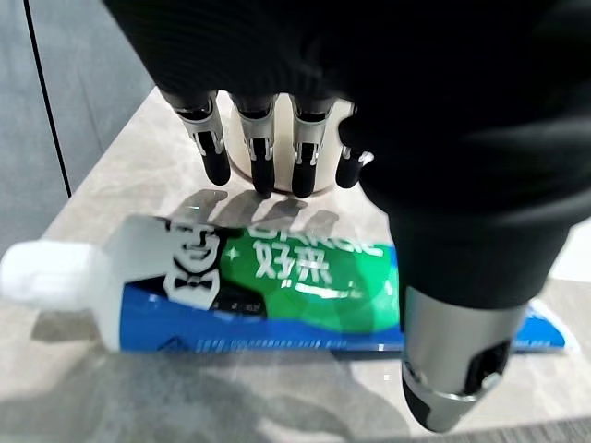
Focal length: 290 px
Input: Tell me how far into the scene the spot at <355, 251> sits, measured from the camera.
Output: About 14.6 cm.
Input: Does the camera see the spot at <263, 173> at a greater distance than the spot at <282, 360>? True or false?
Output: True.
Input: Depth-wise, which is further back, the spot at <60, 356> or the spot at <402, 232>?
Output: The spot at <60, 356>.
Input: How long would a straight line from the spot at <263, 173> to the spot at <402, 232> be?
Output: About 13.9 cm.
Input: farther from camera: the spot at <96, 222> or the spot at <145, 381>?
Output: The spot at <96, 222>.
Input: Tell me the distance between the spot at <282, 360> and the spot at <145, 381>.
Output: About 6.2 cm.
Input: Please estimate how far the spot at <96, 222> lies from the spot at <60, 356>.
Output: About 7.9 cm.
